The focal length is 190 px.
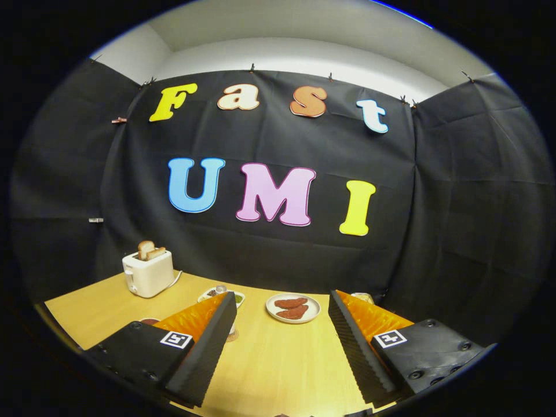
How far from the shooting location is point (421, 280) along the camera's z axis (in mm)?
687

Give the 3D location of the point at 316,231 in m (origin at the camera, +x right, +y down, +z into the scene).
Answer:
(0.178, 0.121, 0.861)

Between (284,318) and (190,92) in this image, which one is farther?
(190,92)

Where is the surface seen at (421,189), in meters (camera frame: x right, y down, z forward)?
(0.783, -0.133, 0.817)

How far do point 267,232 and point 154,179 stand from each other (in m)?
0.696

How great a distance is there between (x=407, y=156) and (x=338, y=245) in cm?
71.7

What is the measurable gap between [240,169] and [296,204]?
1.064 feet

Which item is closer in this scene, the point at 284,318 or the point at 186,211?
the point at 284,318

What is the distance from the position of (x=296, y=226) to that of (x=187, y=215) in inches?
20.89

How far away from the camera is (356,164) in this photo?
0.866 metres

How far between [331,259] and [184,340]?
88.2cm

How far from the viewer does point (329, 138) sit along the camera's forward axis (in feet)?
2.847

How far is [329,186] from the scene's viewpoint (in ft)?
2.836

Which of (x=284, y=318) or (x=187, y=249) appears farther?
(x=187, y=249)

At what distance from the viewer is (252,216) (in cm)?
86.1

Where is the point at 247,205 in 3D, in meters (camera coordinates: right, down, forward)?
(-0.142, -0.017, 0.861)

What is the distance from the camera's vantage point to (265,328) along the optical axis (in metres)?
0.460

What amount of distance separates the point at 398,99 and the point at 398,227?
3.235 feet

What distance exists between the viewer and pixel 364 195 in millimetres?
864

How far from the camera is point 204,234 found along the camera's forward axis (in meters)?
0.861

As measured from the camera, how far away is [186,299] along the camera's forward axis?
0.574 m
